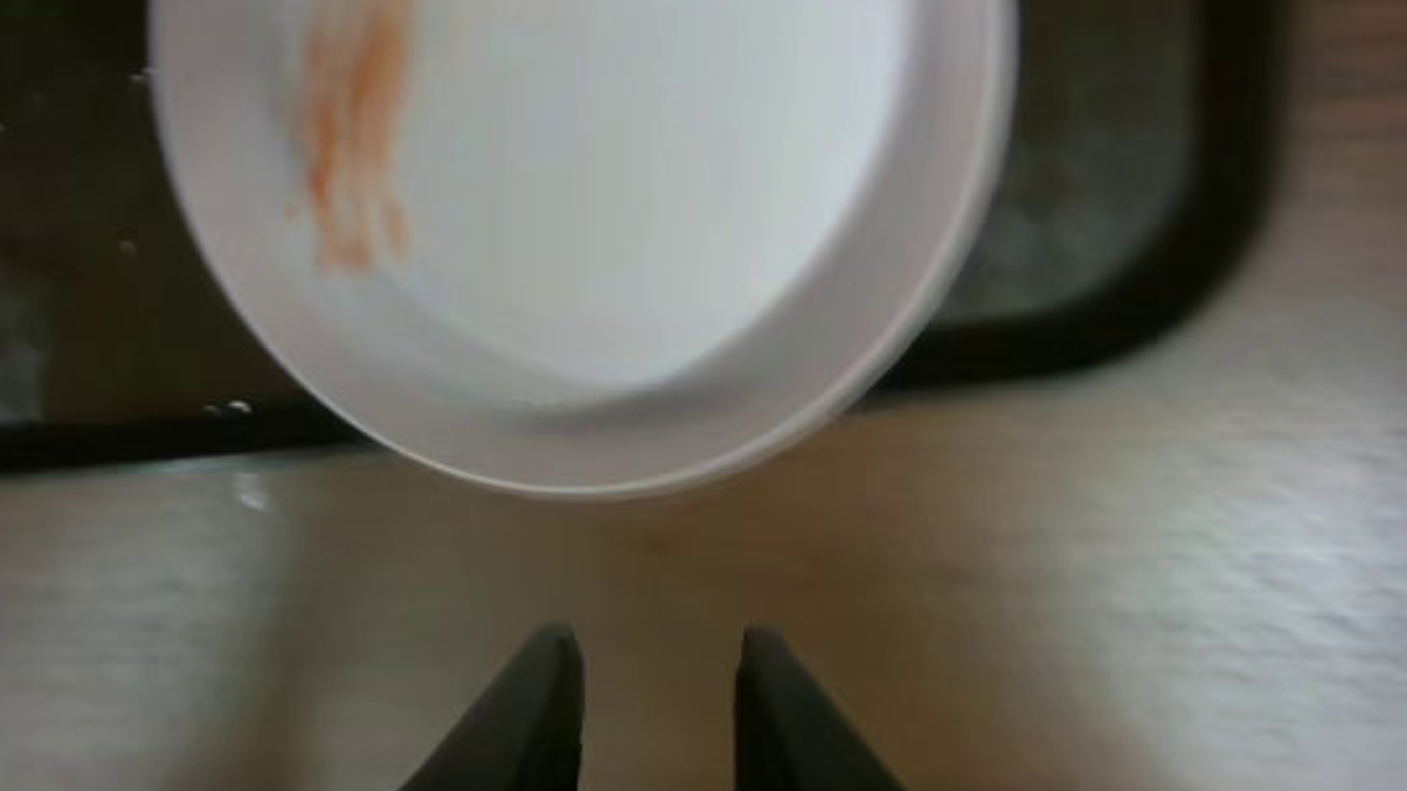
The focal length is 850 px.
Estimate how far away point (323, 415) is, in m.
0.25
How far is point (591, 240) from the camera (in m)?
0.22
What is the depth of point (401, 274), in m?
0.23
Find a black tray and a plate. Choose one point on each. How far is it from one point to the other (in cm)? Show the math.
Black tray: pixel (1140, 152), depth ≈ 19.2 cm
Plate: pixel (586, 128), depth ≈ 21.0 cm
Difference in the image plane ≈ 12.9 cm
Depth difference = 21.0 - 19.2 = 1.8 cm
Straight-line distance = √(difference in the image plane² + depth difference²) = √(12.9² + 1.8²) = 13.0 cm
